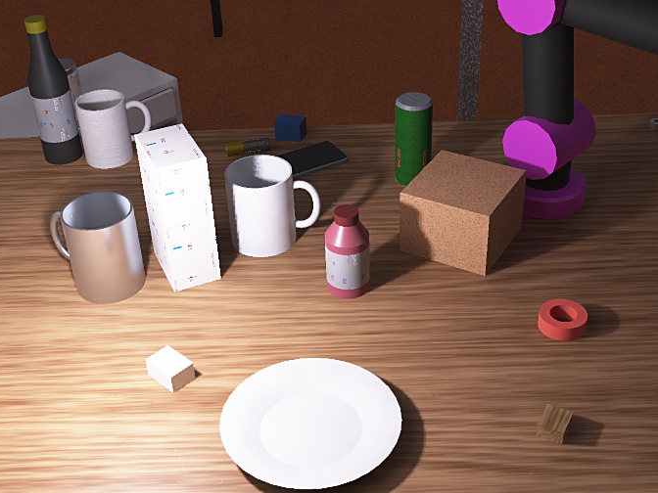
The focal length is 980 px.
Prompt: From the camera, how far is the battery at (248,147)? A rough figure will do.
Response: I'd estimate 1.5 metres.

Prompt: How far into the scene is the mug at (108,127), counting from the camera? A rough figure will do.
Response: The depth is 1.5 metres.

Prompt: Does the camera see point (572,228) from a shorter distance than the block at (170,369)?
Response: No.

Prompt: Checking: how far is point (547,328) from my camera right now? A rough figure will do.
Response: Roughly 1.2 metres.

Prompt: Depth estimate for point (217,142), please. A rough figure will do.
Response: I'd say 1.6 metres.

Prompt: Need the camera-distance difference: point (70,67) minus point (262,183). A rough figure will do.
Response: Point (70,67) is farther by 0.9 metres.

